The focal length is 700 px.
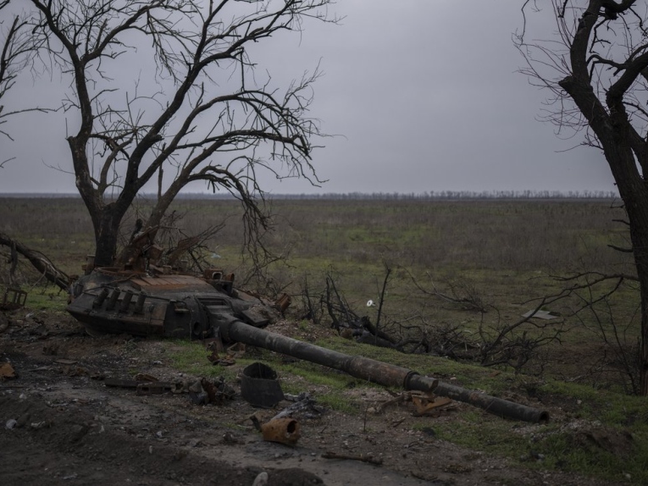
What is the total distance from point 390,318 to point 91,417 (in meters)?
9.55

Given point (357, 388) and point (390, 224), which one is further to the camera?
point (390, 224)

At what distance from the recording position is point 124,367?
27.1 feet

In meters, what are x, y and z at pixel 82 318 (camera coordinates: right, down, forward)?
(-3.33, 1.05, 9.59)

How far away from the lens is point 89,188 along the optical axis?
41.8 feet

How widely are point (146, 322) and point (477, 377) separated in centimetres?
421

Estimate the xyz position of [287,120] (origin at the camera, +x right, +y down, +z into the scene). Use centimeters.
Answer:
(-65, -218, 1254)

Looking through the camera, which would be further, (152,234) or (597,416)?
(152,234)

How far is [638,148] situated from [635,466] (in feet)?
15.4

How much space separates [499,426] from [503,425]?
0.05 metres

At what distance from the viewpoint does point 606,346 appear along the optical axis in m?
12.4

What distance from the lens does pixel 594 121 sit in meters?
8.40

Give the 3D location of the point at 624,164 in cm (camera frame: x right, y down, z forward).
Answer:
(351, -92, 839)

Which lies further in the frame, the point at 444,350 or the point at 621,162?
the point at 444,350

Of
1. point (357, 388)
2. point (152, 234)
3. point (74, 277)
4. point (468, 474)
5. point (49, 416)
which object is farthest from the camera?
point (74, 277)

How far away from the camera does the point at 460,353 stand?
1163 cm

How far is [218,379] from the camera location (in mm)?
7466

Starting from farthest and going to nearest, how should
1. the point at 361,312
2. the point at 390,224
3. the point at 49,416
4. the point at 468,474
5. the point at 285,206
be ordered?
the point at 285,206
the point at 390,224
the point at 361,312
the point at 49,416
the point at 468,474

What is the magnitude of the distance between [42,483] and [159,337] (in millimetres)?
4546

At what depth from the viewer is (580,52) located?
8.60 meters

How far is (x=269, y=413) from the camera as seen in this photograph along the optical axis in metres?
6.54

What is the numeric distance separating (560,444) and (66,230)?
35.1 metres

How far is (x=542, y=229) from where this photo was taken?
114ft
